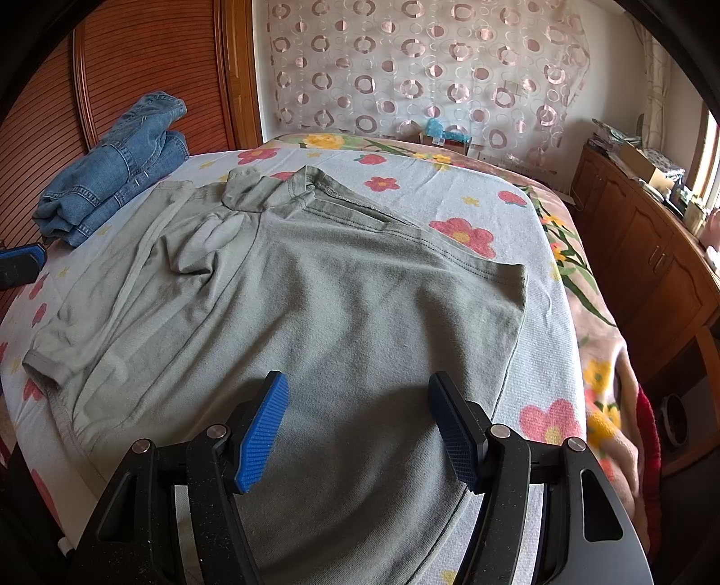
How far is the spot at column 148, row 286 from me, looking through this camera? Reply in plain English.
Maybe 6.3 inches.
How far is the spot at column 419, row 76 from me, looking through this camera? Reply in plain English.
Maybe 52.0 inches.
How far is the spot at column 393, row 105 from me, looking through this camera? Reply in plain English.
Maybe 60.4 inches.
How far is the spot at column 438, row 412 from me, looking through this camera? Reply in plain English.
Maybe 4.0 inches.
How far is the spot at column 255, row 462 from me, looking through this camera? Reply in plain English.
Maybe 2.9 inches.
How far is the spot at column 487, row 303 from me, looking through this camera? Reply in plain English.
Maybe 6.1 inches.
